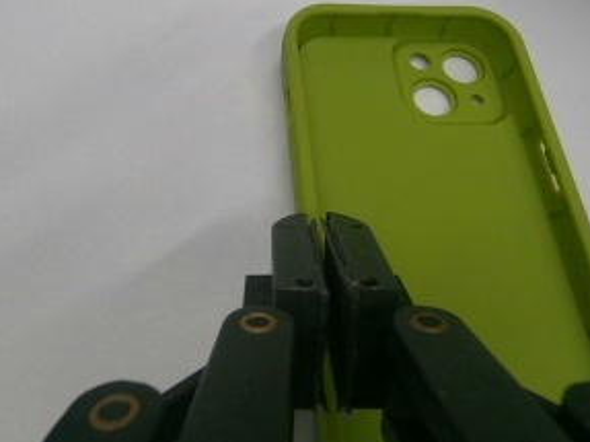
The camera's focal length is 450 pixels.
### For point (68, 81) and point (309, 161), whose distance to the camera is larger?
Point (68, 81)

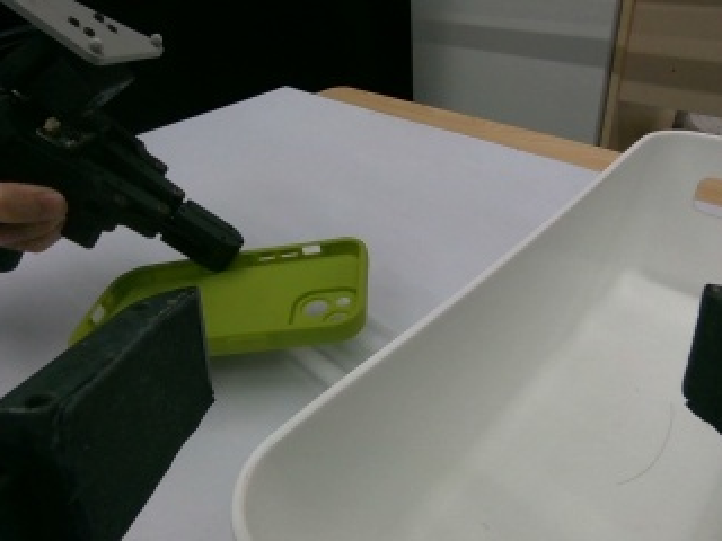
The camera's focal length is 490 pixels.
### For point (371, 68) and point (274, 258), whose distance to the camera is larger?
Point (371, 68)

